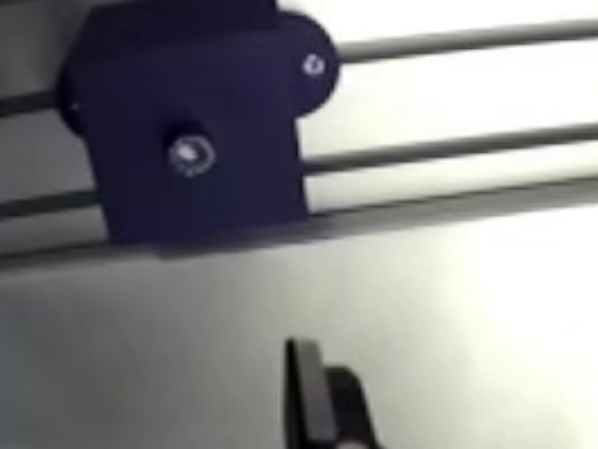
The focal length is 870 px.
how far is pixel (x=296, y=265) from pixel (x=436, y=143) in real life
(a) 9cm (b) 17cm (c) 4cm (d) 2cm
a
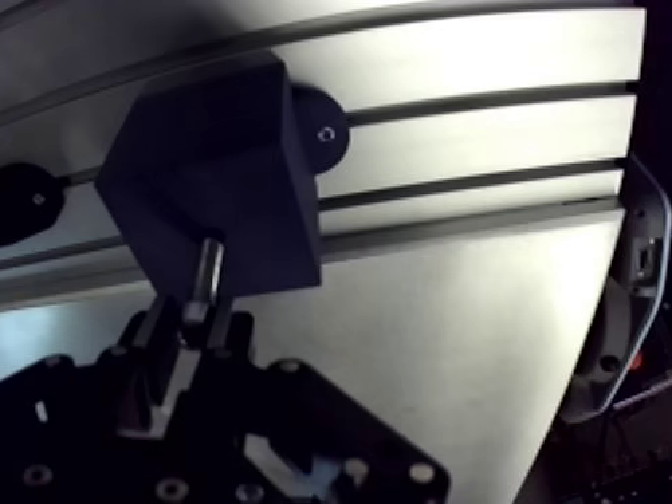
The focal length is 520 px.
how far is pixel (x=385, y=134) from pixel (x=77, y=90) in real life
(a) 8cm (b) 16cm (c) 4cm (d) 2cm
b
